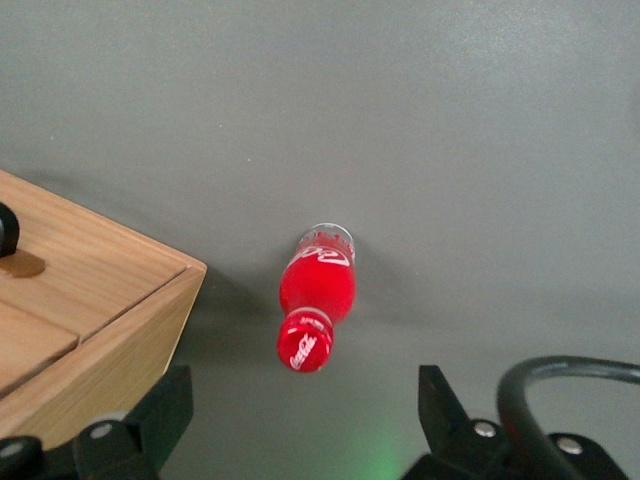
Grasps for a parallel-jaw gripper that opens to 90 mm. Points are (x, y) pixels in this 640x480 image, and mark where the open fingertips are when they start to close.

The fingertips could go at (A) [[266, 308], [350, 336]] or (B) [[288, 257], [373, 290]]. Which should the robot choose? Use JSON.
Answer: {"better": "A", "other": "misses"}

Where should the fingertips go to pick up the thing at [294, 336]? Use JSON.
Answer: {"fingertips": [[266, 314], [351, 329]]}

